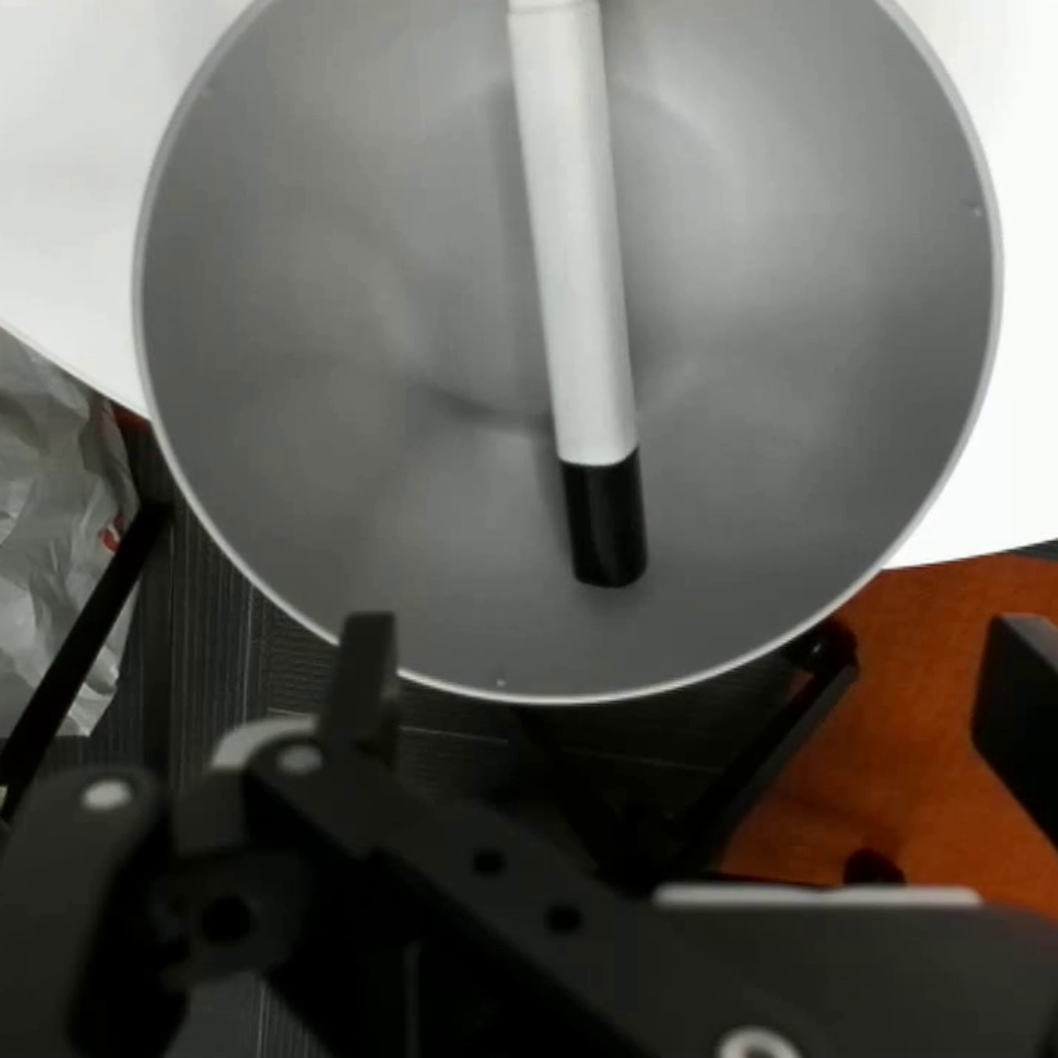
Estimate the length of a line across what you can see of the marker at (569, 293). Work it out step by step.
True size ≈ 1.9 cm
Endpoints: (540, 296), (623, 288)
Size in pixels = √((623 - 540)² + (296 - 288)²) = 83 px
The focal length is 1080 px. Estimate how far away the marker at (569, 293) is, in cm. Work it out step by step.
Depth = focal length × true size / size in pixels = 1080 × 1.9 / 83 = 24.7 cm
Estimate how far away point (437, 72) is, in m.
0.245
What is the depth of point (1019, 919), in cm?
9.4
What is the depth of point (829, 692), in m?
1.222
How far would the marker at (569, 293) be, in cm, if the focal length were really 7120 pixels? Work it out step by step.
Depth = focal length × true size / size in pixels = 7120 × 1.9 / 83 = 163.0 cm
